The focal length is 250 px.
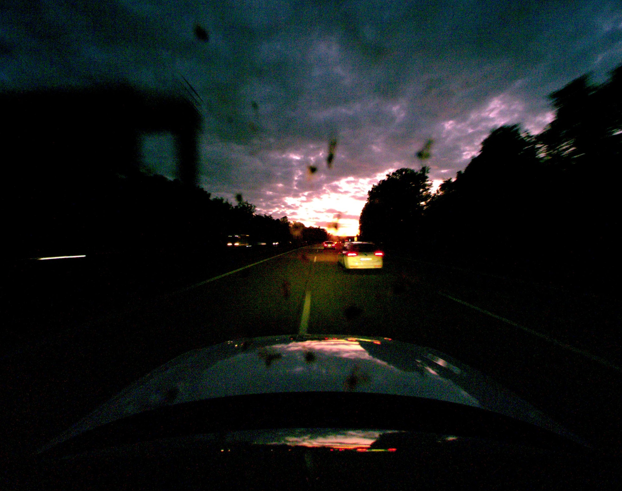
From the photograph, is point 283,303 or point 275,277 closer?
point 283,303

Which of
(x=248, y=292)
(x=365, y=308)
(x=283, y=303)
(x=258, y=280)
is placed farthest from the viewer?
(x=258, y=280)

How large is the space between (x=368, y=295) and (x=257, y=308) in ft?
9.75

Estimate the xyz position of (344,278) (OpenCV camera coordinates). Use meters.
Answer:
(1.29, 1.27, 9.89)

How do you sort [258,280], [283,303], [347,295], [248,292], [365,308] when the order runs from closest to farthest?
[365,308] < [283,303] < [347,295] < [248,292] < [258,280]

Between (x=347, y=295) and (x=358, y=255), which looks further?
(x=358, y=255)

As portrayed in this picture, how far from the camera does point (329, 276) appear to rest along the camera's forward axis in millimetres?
10534

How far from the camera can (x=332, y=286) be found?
818cm

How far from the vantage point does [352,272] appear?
1064cm

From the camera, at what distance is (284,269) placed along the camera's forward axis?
13.7 meters

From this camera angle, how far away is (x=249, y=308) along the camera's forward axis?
18.6 ft

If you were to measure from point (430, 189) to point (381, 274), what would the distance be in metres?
78.2

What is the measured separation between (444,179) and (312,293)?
79.5 m

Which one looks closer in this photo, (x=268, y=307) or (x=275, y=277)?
(x=268, y=307)

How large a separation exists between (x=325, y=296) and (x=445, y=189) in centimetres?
7804

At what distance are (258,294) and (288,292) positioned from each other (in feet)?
2.87

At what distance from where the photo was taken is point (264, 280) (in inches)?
383

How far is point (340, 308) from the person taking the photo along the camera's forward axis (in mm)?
5547

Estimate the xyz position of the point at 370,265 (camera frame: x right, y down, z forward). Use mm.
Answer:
(2359, 775, 9984)

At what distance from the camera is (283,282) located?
9022 millimetres

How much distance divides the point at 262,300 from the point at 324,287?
231 cm

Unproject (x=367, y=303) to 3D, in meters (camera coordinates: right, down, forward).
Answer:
(1.34, 1.34, 5.99)

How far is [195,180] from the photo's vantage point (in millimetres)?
12349
